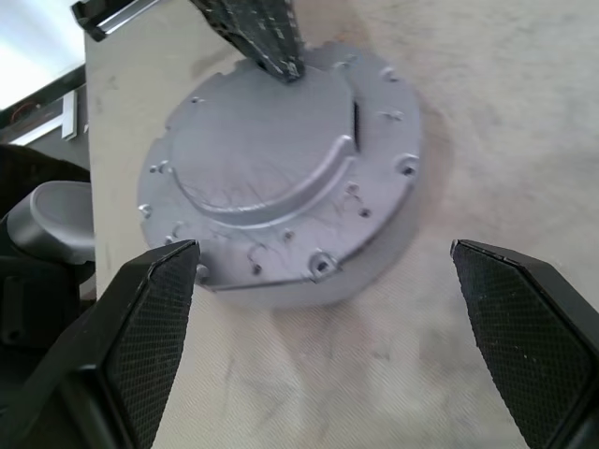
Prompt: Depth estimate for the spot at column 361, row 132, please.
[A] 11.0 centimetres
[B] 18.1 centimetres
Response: A

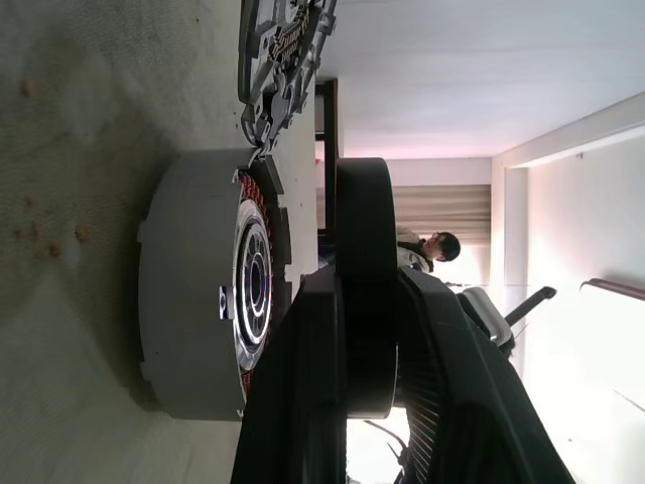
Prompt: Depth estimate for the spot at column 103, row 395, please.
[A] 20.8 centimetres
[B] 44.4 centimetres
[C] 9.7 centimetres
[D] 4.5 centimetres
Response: C

